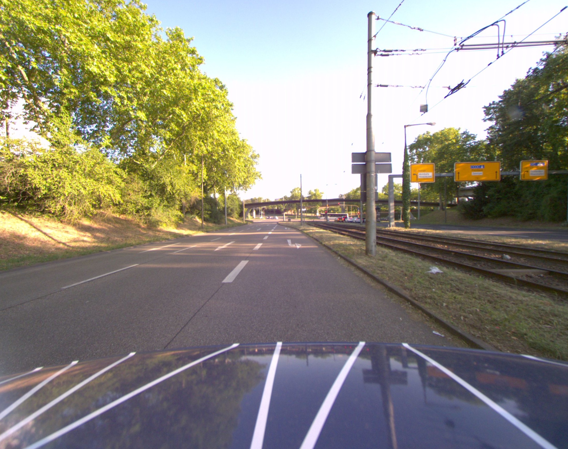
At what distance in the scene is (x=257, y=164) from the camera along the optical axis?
70.7 m

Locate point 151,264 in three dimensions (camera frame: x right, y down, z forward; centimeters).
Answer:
(-515, 155, 942)

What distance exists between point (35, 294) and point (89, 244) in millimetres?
9984

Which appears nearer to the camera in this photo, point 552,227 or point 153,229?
point 153,229

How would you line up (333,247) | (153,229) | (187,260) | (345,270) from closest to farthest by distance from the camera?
(345,270) < (187,260) < (333,247) < (153,229)

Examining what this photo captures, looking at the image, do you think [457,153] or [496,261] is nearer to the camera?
[496,261]

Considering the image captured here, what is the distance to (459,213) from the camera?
143 feet

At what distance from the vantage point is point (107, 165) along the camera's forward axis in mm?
15078

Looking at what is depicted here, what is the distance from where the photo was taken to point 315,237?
57.6 ft

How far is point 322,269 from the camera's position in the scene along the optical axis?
24.8 ft

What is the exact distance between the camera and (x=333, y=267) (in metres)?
7.96

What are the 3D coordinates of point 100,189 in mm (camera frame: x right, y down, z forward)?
(-11245, -2137, 14664)

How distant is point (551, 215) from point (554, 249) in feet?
87.3

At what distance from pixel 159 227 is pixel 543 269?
2683 centimetres

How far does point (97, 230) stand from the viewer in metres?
16.7

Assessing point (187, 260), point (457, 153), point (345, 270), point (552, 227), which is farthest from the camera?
point (457, 153)

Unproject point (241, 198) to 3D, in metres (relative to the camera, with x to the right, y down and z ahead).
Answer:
(-12.24, -7.33, 69.65)

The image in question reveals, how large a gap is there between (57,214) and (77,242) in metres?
3.48

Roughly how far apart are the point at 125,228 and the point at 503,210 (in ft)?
152

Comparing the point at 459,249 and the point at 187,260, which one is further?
the point at 459,249

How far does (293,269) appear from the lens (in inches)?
305

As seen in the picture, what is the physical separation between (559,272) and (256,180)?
63.0 metres

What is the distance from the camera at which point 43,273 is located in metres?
8.30
